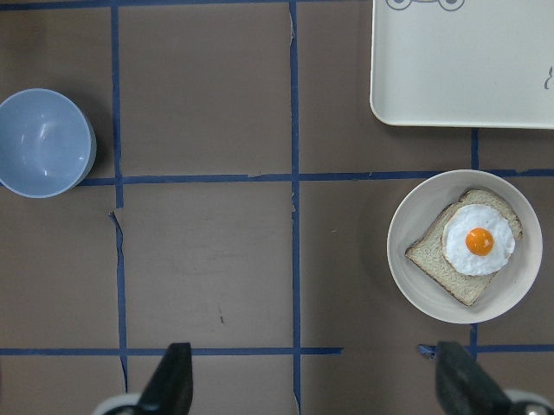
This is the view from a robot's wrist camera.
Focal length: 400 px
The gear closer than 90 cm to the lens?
no gear in view
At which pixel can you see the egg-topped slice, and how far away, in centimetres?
(471,247), 51 cm
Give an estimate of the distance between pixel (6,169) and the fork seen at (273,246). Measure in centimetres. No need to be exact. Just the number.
not visible
